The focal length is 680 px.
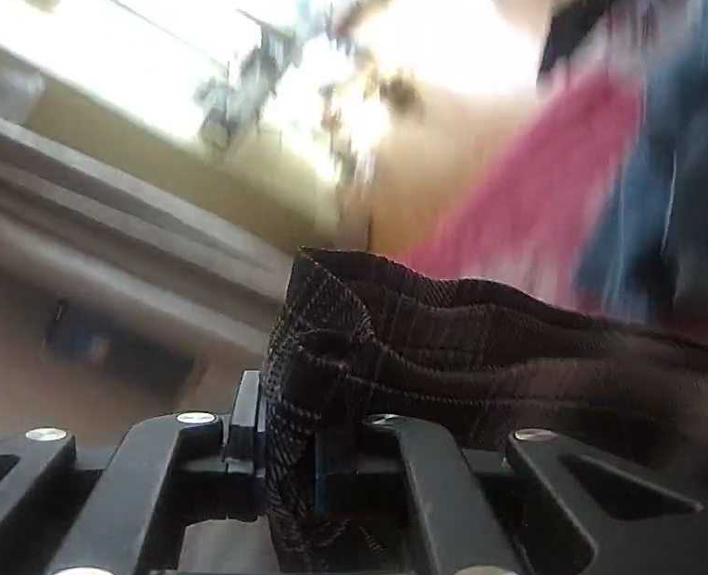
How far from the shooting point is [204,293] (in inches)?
67.77

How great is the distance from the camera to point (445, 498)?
0.076m

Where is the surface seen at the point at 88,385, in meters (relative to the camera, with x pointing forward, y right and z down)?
(1.669, -0.673, 0.261)

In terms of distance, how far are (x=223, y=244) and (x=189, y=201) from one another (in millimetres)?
285

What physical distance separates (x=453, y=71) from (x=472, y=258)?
62.42 inches

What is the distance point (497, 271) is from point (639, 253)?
212 millimetres

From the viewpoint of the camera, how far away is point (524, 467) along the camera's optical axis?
8.3cm

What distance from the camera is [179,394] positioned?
1749 millimetres

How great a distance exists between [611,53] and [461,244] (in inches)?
9.92

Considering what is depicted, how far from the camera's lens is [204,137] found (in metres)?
2.071

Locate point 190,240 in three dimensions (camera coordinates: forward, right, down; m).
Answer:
(1.721, -0.415, -0.117)

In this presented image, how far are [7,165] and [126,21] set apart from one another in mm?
985

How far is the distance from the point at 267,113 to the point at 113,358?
3.021 feet

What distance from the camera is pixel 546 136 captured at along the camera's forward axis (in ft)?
2.182

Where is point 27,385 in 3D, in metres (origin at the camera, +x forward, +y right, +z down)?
(1.545, -0.789, 0.253)

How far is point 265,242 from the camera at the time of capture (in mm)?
1933

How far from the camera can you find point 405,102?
7.578 ft

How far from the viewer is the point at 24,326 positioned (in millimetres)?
1638
